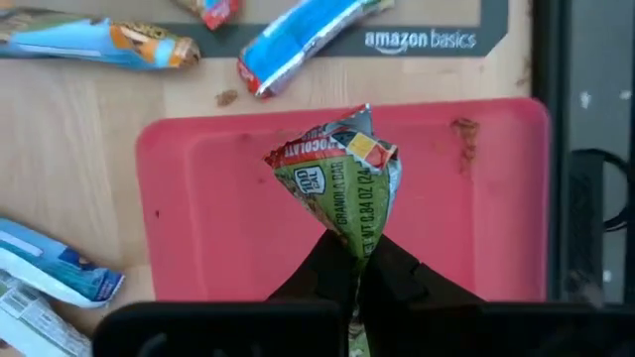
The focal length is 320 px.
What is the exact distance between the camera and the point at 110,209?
0.244 metres

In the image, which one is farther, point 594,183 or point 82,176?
point 594,183

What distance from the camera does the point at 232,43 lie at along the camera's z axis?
9.50 inches

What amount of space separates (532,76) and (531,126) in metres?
0.088

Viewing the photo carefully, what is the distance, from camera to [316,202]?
0.083m

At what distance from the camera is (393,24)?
0.831 ft

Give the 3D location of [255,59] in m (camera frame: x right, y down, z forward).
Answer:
(-0.045, -0.087, 0.228)

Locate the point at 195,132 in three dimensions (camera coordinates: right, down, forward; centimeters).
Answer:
(-9.4, -3.7, 24.5)

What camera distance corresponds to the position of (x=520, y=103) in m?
0.204

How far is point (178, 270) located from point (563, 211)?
12.42 inches

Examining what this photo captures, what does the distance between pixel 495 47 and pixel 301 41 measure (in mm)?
164

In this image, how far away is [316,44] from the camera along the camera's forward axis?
0.230 meters

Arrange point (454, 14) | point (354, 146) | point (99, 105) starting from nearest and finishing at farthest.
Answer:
point (354, 146) < point (99, 105) < point (454, 14)

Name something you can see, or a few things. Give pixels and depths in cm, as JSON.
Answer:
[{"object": "shallow pink plastic bin", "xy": [198, 218], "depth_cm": 25.2}]

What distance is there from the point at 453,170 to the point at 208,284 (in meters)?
0.223

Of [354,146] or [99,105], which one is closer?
[354,146]

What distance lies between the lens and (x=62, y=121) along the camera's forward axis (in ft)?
0.767

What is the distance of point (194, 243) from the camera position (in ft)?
0.830
